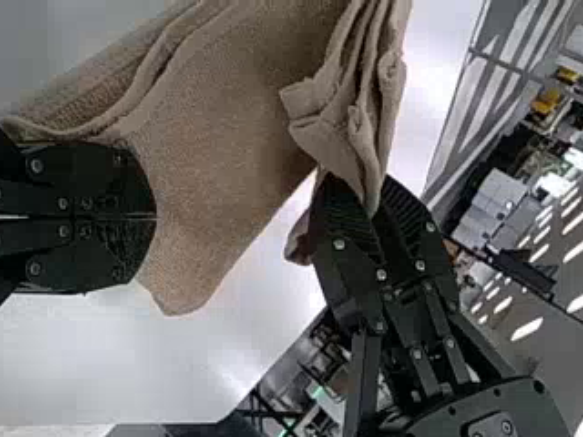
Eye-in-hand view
more distant of pixel (534, 124) / pixel (150, 299) = Pixel (534, 124).
estimated depth of pixel (221, 315) = 421 mm.
viewer distance to pixel (554, 221) = 7635 mm.
